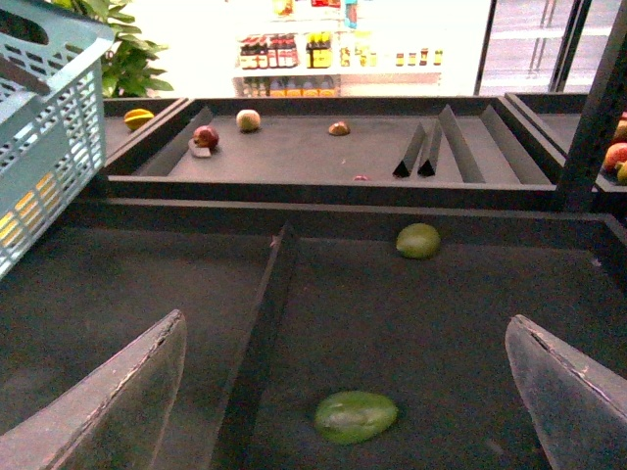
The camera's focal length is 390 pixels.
Which one is closer to the lens, the surface at (402, 261) or the surface at (66, 102), in this image?
A. the surface at (402, 261)
B. the surface at (66, 102)
-> B
Which is closer: the surface at (79, 161), the surface at (368, 418)?
A. the surface at (368, 418)
B. the surface at (79, 161)
-> A
How far apart are the surface at (79, 161) and the surface at (342, 321) in real space, point to point?
A. 0.552 m
B. 0.318 m
-> A
What distance is the surface at (397, 289) from the camera at?
A. 0.712 m
B. 0.415 m
-> A
i need the depth for the surface at (54, 436)
A. 0.099 m
B. 0.060 m
-> B
Camera-to-surface at (342, 321) range?
A. 0.653 m
B. 2.686 m
C. 1.324 m
-> A
The surface at (397, 289) to the surface at (54, 436), how far?
A. 0.453 m
B. 0.682 m
-> B
